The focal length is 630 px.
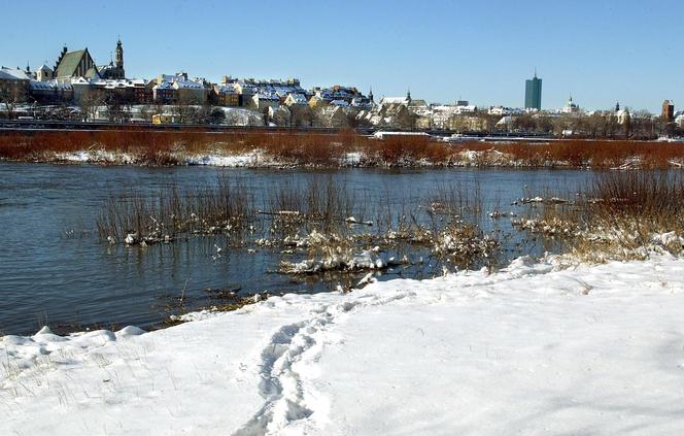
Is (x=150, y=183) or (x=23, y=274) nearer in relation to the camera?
(x=23, y=274)

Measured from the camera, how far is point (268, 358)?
6.65m

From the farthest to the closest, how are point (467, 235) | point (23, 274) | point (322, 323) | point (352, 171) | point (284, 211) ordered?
point (352, 171)
point (284, 211)
point (467, 235)
point (23, 274)
point (322, 323)

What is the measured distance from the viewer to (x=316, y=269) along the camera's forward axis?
13.9 m

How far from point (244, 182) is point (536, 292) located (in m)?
23.1

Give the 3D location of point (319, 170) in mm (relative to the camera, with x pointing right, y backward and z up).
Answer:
(-1456, -41438, 3115)

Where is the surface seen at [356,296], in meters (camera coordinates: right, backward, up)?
(0.24, -10.31, -1.28)

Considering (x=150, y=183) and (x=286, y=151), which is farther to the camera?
(x=286, y=151)

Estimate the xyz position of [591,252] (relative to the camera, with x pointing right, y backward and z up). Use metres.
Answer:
(5.21, -13.14, -0.71)

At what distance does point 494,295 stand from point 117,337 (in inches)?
208

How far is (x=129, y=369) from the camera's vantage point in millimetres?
6410

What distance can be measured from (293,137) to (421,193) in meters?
24.3

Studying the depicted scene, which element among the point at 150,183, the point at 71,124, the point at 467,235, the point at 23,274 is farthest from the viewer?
the point at 71,124

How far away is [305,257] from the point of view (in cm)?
1528

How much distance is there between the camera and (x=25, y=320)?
405 inches

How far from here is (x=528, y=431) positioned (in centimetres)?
444

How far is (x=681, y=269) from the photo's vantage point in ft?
34.9

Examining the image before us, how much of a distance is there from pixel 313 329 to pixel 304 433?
126 inches

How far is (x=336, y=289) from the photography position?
1226cm

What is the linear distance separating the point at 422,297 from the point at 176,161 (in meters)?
38.4

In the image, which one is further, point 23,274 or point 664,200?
point 664,200

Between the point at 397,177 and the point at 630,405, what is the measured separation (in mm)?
33587

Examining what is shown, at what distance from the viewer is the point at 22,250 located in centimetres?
1554
